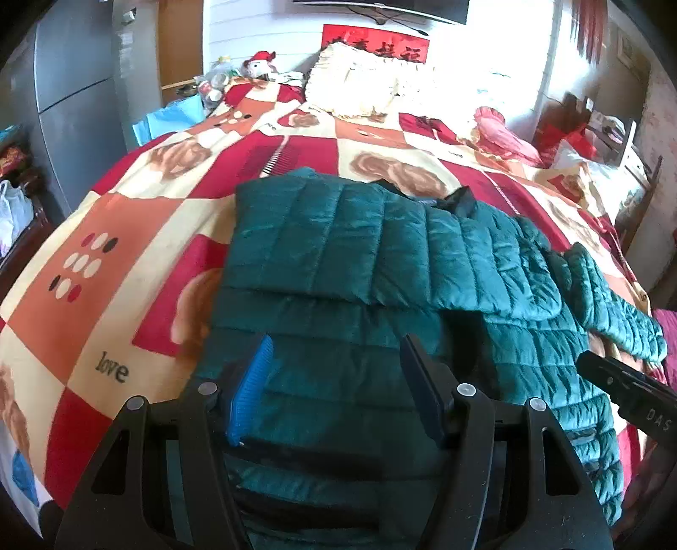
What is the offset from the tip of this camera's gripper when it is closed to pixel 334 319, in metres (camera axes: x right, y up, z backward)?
(0.000, 0.000, -0.080)

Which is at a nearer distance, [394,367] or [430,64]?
[394,367]

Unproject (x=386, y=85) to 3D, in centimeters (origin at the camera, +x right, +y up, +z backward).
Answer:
(20.9, 77.0, -82.8)

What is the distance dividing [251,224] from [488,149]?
0.960 metres

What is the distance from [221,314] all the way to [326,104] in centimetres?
92.4

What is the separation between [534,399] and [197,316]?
0.884 feet

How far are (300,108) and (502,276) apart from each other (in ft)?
2.749

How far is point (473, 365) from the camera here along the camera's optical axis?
0.190 meters

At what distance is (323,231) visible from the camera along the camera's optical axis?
247mm

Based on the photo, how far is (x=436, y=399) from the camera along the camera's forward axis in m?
0.072

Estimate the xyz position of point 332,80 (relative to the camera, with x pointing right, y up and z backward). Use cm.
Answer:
(-0.8, 75.4, -79.3)

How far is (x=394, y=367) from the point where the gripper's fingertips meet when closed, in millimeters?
79

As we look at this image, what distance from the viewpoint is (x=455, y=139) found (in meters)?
0.827

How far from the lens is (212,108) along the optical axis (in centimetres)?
82.0

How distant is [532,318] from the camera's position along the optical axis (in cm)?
22.3

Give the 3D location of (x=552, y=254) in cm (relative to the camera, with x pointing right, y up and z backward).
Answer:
(33.9, 3.5, -30.0)

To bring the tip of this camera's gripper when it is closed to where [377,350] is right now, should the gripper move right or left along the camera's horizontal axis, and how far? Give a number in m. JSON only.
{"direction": "right", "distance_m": 0.033}

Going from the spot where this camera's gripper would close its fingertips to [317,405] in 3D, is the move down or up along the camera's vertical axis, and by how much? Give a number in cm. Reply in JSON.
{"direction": "down", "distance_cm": 5.5}

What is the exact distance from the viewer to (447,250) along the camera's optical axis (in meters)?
0.242

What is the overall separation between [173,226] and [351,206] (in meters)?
0.260

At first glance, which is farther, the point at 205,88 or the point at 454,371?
the point at 205,88

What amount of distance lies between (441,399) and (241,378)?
0.067 metres

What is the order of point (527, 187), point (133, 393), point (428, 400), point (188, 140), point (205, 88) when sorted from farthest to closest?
1. point (205, 88)
2. point (527, 187)
3. point (188, 140)
4. point (133, 393)
5. point (428, 400)

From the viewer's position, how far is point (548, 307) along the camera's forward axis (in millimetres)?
225

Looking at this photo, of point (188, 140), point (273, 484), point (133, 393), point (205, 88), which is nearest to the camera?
point (273, 484)

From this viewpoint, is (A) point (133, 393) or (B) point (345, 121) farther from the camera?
(B) point (345, 121)

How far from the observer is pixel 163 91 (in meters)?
1.006
